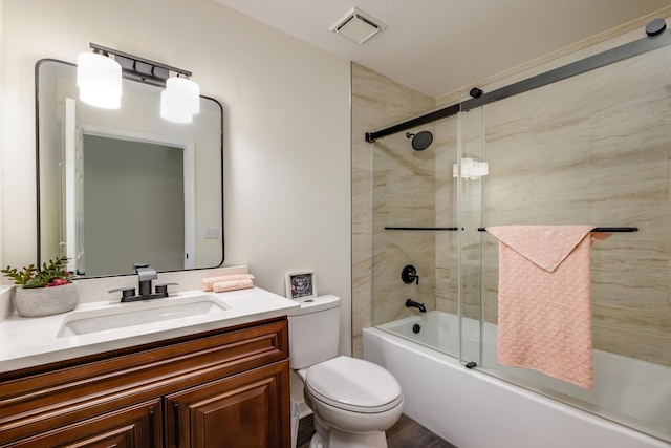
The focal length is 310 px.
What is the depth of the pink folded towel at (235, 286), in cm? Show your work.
Edges: (212, 288), (253, 283)
True size ~ 19.7 cm
Size in the image = sqrt((253 - 212)**2 + (288 - 283)**2) = 41 px
Depth = focal length * true size / size in the image = 310 * 19.7 / 41 = 149.0 cm
